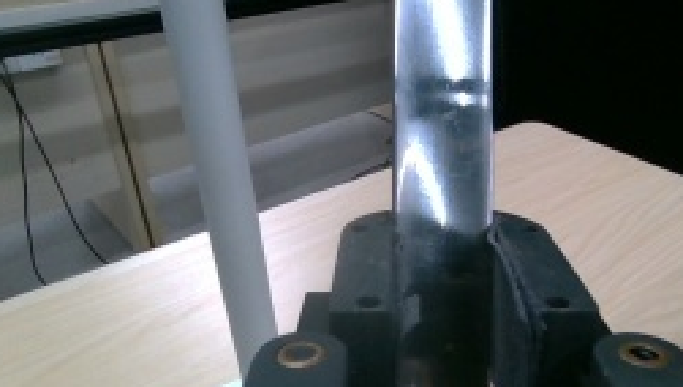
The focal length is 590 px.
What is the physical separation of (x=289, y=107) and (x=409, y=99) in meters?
1.846

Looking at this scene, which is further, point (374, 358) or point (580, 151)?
point (580, 151)

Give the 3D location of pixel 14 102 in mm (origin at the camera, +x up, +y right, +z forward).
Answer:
(193, -695, 1322)

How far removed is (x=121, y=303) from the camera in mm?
500

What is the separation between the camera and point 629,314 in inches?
17.59

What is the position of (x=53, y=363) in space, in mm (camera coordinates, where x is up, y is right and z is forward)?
(-126, -212, 444)

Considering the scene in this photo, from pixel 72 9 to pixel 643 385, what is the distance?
4.085 ft

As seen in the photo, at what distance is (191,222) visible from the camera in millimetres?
1788

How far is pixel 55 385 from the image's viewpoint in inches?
16.71

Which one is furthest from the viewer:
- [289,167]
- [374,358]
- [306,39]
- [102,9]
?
[289,167]

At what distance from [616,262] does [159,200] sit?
141.6 cm

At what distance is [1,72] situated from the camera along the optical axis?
4.291ft

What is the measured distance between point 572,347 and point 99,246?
1.833m

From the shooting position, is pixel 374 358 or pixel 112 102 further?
pixel 112 102

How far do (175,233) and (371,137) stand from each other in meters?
0.866

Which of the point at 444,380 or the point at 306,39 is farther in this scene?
the point at 306,39

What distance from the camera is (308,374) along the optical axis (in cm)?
6.5

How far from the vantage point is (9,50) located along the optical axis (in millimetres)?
1068

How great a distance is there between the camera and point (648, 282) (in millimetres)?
479

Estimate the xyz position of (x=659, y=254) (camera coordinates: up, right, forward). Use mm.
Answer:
(-55, 289, 513)

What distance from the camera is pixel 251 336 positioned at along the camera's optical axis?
9.52 inches

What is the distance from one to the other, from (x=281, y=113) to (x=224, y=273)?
170.4cm

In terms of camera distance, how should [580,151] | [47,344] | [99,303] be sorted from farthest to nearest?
[580,151] → [99,303] → [47,344]
